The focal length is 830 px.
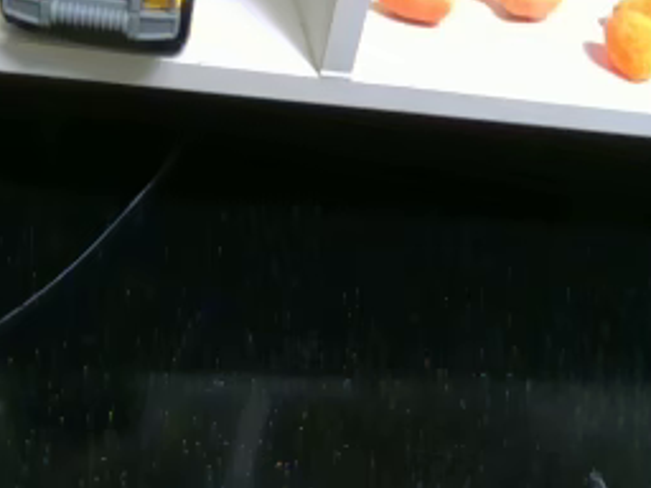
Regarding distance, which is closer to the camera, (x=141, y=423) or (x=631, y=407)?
(x=141, y=423)

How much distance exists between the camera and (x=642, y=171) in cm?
47.7

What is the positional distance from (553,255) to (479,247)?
0.037 m

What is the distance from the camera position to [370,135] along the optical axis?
44.3 centimetres

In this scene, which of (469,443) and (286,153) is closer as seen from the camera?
(469,443)

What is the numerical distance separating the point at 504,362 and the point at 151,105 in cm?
21.2

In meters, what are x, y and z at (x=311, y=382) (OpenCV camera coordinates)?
(-0.005, 0.050, 0.306)

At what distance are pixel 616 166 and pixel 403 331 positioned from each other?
211mm

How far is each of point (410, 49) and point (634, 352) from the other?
0.526 ft

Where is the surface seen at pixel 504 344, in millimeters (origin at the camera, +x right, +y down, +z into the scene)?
(73, 40, 343)

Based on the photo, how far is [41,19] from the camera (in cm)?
25.0

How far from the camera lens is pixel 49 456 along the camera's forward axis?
259 millimetres

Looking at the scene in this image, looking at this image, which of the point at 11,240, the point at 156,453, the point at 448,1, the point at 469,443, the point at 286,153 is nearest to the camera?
the point at 156,453

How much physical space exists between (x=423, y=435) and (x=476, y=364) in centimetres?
4.5

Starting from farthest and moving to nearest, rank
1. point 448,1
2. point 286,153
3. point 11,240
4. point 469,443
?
point 286,153 > point 448,1 > point 11,240 > point 469,443

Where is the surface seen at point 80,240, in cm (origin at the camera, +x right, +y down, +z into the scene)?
(-10.0, -0.2, 33.4)

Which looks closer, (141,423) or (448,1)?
(141,423)

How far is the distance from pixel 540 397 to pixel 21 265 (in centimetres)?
20.6

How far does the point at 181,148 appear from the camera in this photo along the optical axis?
0.397 meters

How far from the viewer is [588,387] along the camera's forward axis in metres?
0.335

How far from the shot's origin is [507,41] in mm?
351

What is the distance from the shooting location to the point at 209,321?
12.47 inches

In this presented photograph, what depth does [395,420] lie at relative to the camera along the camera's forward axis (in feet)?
0.987
